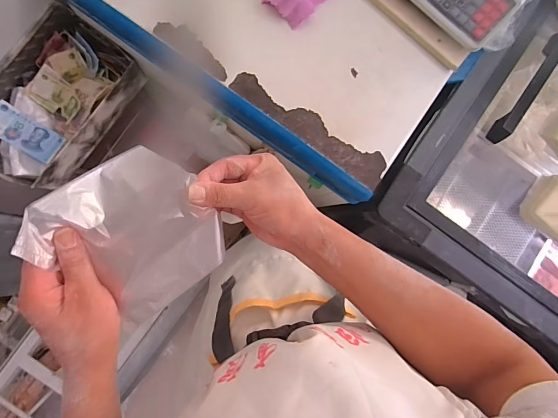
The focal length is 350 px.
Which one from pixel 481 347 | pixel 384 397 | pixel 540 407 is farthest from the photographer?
pixel 481 347

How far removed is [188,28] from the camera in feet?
1.974

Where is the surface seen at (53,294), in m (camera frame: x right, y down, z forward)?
(-0.200, 0.075, 0.311)

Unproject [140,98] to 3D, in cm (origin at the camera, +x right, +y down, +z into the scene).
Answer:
(-40.8, -32.5, 103.1)

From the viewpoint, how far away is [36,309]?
0.303m

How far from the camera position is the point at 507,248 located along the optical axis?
3.683 feet

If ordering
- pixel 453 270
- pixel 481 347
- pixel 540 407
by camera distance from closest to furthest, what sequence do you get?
pixel 540 407, pixel 481 347, pixel 453 270

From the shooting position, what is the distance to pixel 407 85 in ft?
2.136

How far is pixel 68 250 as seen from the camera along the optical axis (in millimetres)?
327

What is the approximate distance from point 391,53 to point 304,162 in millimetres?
249

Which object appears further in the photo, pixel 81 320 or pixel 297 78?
pixel 297 78

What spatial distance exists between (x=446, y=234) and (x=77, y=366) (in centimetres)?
67.0

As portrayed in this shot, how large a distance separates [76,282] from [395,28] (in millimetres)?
644

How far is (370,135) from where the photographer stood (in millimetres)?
650

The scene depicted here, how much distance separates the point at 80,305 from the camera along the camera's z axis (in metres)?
0.317

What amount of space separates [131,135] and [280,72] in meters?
0.669

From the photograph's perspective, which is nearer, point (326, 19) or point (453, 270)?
point (326, 19)

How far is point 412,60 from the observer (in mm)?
647

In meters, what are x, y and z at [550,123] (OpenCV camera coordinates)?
(0.573, -0.182, 0.759)

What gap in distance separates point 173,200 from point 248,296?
227 mm

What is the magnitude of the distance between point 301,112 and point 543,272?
3.118 feet

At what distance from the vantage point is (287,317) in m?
0.477

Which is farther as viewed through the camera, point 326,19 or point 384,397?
point 326,19
